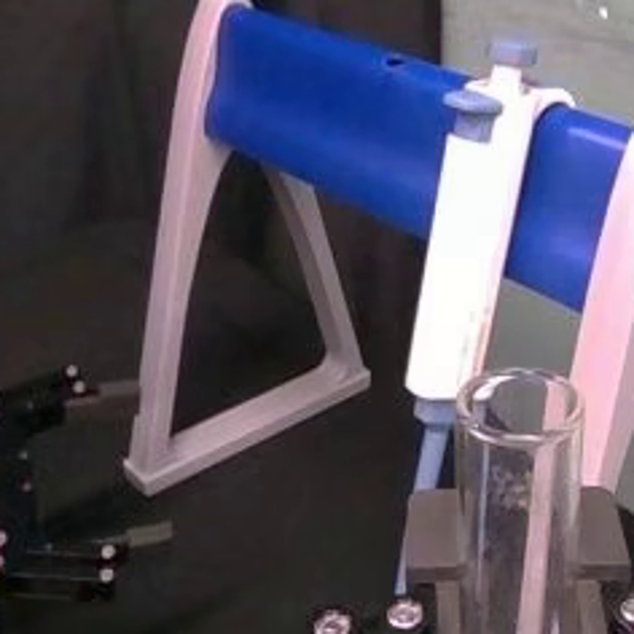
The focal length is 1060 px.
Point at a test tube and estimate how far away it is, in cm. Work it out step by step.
Pixel: (522, 415)
Edges: (468, 554), (570, 554)
Apparent size = 570 - 468 = 102 px
Actual size ≈ 1.3 cm
Distance from the camera = focal length * actual size / apparent size = 1060 * 1.3 / 102 = 13.5 cm
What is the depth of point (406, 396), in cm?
70.0
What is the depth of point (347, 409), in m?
0.686
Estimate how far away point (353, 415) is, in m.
0.680
